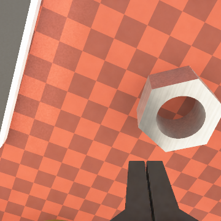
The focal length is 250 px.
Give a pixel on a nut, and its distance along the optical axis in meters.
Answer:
(186,125), 0.118 meters

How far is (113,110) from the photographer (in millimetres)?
126

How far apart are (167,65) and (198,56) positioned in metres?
0.014

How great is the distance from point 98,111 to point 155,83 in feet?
0.113

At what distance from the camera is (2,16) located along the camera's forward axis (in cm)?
10.0

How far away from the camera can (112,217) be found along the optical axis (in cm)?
16.2

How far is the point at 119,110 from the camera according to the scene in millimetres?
126

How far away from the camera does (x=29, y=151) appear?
0.461 ft

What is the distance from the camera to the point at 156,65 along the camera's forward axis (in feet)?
0.375

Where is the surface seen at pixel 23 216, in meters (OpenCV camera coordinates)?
(-0.056, 0.068, 0.165)

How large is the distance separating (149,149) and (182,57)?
0.052 m

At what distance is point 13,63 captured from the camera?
0.356 ft

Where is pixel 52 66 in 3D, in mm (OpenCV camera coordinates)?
(-26, -20, 117)

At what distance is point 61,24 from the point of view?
10.8 centimetres
